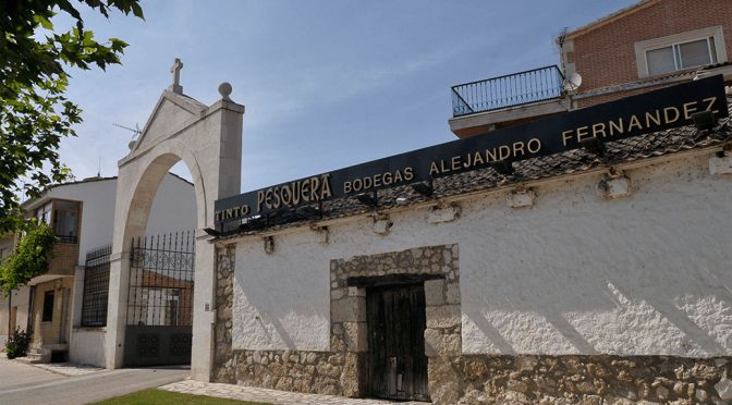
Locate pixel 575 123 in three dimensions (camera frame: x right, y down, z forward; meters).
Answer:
(2.65, -1.00, 7.41)

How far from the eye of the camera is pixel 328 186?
10141mm

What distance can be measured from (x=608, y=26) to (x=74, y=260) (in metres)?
17.6

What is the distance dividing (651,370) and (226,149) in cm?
921

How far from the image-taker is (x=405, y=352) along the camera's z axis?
8.94 metres

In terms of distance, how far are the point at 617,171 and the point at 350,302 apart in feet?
14.9

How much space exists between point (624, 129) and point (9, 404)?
10.4 m

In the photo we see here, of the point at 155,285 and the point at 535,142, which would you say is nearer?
the point at 535,142

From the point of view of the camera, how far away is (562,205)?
24.2 ft

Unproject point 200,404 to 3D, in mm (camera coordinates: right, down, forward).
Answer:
(-2474, 3029, 8781)

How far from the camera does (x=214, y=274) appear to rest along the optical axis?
477 inches

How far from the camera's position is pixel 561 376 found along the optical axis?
23.1ft

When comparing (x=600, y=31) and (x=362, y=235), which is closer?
(x=362, y=235)

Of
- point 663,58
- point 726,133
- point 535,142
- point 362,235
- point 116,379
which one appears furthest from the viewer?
point 663,58

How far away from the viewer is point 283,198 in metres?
10.9

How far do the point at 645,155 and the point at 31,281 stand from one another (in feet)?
68.6

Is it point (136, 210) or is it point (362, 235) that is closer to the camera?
point (362, 235)

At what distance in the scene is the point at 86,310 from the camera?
59.7 feet

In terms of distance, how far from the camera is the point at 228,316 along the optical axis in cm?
1168

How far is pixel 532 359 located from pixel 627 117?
3182 mm

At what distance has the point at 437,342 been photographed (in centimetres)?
830

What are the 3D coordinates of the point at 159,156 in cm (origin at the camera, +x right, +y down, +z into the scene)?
(-527, -118, 1495)

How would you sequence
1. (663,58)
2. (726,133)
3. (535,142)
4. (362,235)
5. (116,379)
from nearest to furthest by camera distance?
1. (726,133)
2. (535,142)
3. (362,235)
4. (116,379)
5. (663,58)
